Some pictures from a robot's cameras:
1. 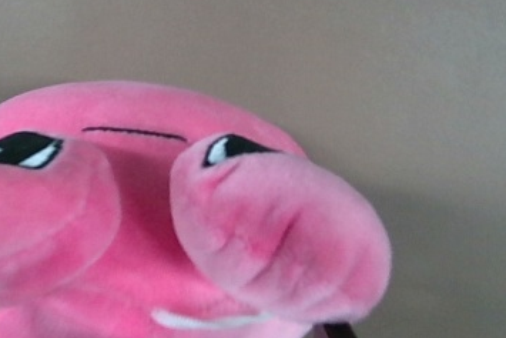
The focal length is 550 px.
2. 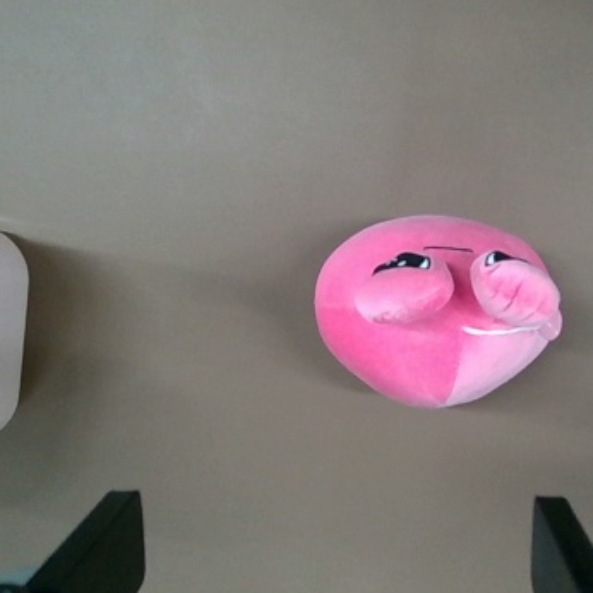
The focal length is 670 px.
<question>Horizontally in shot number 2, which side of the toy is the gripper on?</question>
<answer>Left</answer>
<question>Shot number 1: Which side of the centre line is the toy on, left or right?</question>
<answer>Left</answer>
